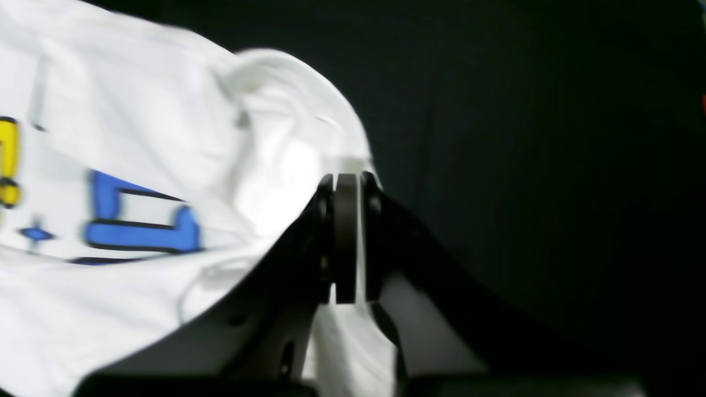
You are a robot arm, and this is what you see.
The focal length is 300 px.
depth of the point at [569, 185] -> 29.9 cm
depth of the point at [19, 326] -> 17.9 cm
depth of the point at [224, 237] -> 21.4 cm
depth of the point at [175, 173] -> 21.1 cm
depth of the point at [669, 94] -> 35.2 cm
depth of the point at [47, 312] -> 18.4 cm
